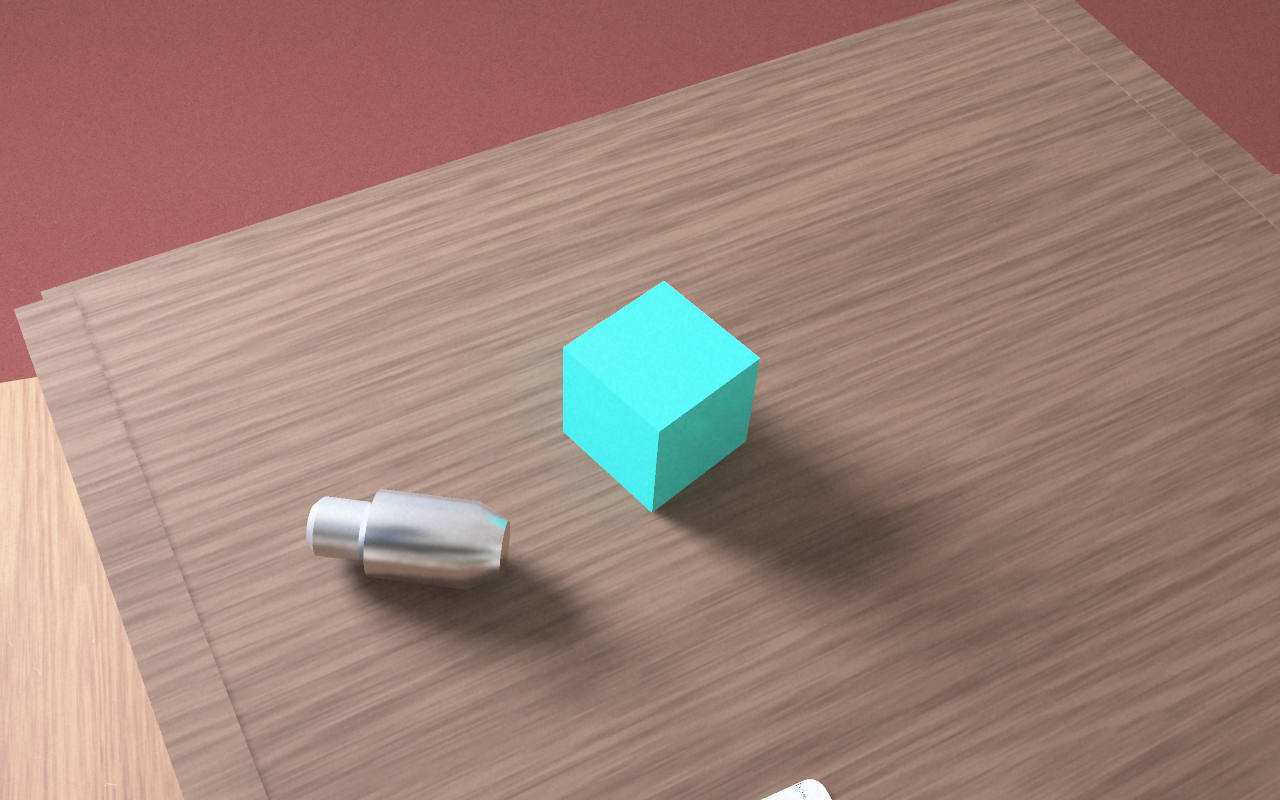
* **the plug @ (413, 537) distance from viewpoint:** 29.8 cm
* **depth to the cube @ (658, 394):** 30.7 cm
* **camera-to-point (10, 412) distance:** 65.3 cm
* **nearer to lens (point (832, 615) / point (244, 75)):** point (832, 615)
